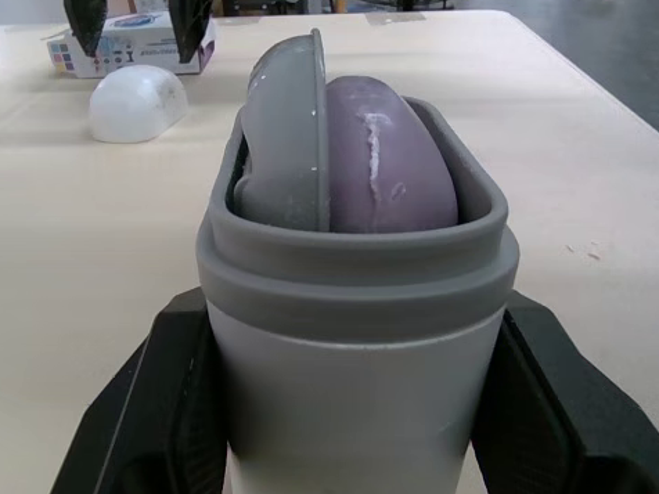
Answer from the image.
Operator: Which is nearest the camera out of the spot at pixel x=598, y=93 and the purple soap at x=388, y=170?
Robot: the purple soap at x=388, y=170
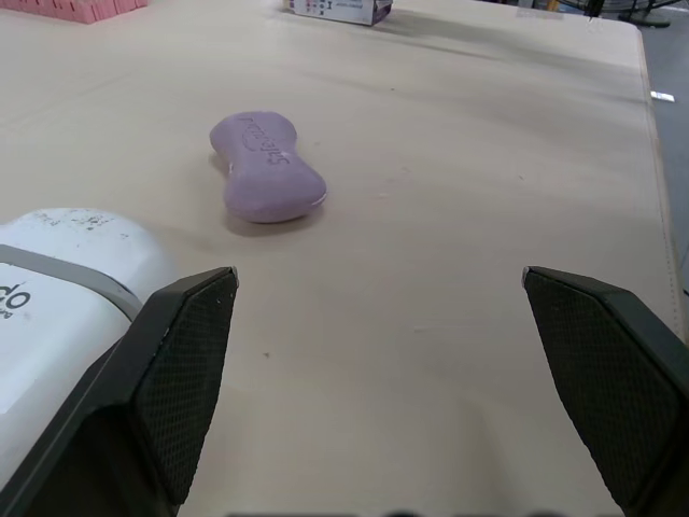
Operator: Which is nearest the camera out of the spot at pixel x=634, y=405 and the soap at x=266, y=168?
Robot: the spot at pixel x=634, y=405
